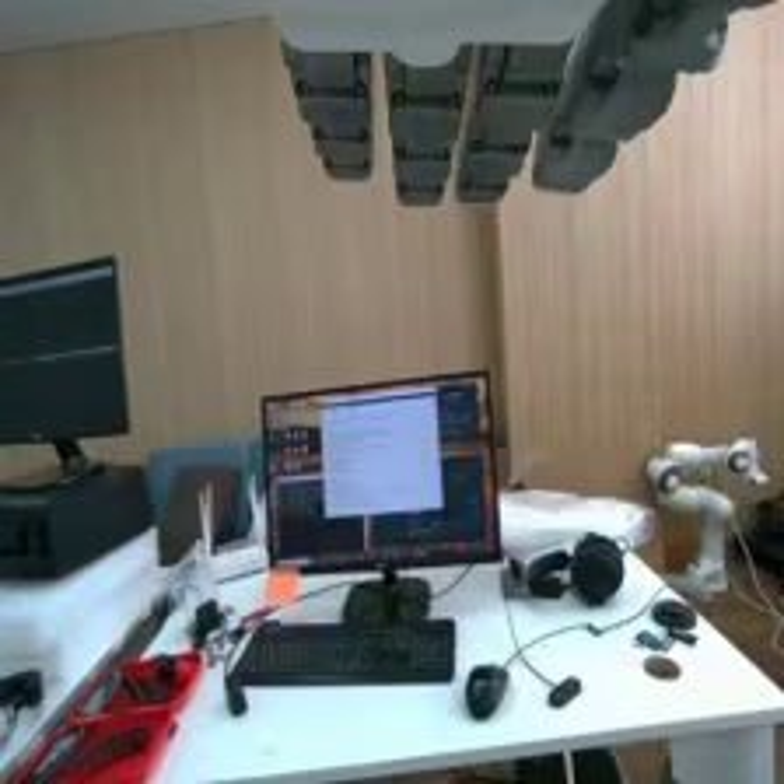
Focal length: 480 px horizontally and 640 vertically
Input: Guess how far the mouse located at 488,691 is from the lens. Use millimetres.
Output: 789 mm
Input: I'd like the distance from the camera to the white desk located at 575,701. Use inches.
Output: 31.0 in
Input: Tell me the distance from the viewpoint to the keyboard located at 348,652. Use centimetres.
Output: 95.4 cm
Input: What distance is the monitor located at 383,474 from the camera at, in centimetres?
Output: 109.9 cm
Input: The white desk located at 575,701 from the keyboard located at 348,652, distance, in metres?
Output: 0.426 m
